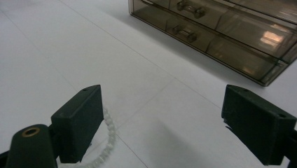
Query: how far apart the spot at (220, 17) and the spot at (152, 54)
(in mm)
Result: 91 mm
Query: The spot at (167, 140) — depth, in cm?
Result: 13.7 cm
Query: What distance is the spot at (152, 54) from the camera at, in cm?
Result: 20.6 cm
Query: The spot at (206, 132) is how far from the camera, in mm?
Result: 142 mm
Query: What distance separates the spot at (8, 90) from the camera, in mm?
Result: 163 mm
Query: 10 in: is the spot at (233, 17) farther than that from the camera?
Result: No
